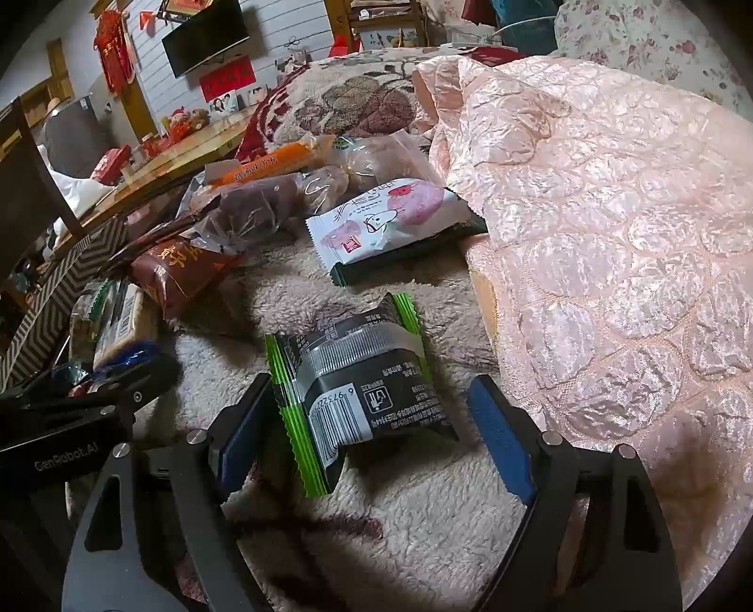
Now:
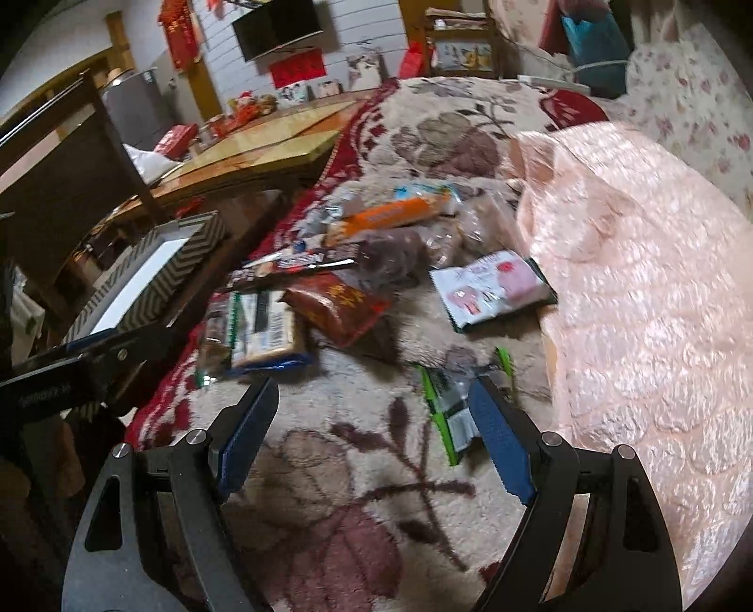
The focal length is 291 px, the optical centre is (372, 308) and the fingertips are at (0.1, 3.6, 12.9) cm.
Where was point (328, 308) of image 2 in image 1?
[157, 274]
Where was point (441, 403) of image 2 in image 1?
[296, 389]
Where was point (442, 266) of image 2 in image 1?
[322, 211]
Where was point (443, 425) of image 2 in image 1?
[299, 425]
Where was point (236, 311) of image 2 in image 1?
[102, 306]
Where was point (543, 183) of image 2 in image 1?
[456, 111]
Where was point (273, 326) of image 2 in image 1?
[124, 313]
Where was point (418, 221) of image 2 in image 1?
[296, 169]
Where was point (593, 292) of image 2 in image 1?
[535, 197]
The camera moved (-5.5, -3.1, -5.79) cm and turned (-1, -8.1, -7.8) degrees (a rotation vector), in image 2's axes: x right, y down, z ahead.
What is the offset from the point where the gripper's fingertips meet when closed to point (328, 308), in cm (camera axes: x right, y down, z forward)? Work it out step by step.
Same point in image 1: (157, 274)
Lens distortion: too large to triangulate
Estimated depth ~ 17.9 cm
Right of the camera = (x - centre x) * depth / focal length = (328 - 372) * 17.9 / 291 = -2.7 cm
Down from the camera = (y - centre y) * depth / focal length = (308 - 308) * 17.9 / 291 = 0.0 cm
Offset = (right, down, depth) - fingertips = (-2.7, 0.0, 17.9) - (0.1, 3.6, 12.9) = (-2.8, -3.6, 5.0) cm
Is that point where the fingertips would close? no
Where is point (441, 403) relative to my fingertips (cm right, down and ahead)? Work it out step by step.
Same point in image 1: (296, 389)
Lens distortion: small
Corrected for the turn = (296, 389) rotated by (1, 8.1, 7.8) degrees = (329, 373)
Parallax in x = 329 - 441 = -112 px
Pixels from centre = 329 - 372 = -43 px
Depth = (focal length * move right - pixels from centre * move ahead) / parallax = (291 * (-5.5) - (-43) * (-5.79)) / (-112) = (-1600.5 - 248.97) / (-112) = -1849.47 / (-112) = 16.5 cm
Right of the camera ~ 4.1 cm
Down from the camera ~ 5.7 cm
Offset = (right, down, depth) - fingertips = (4.1, 5.7, 16.5) - (0.1, 3.6, 12.9) = (4.0, 2.1, 3.6) cm
Is that point where the fingertips would close? no
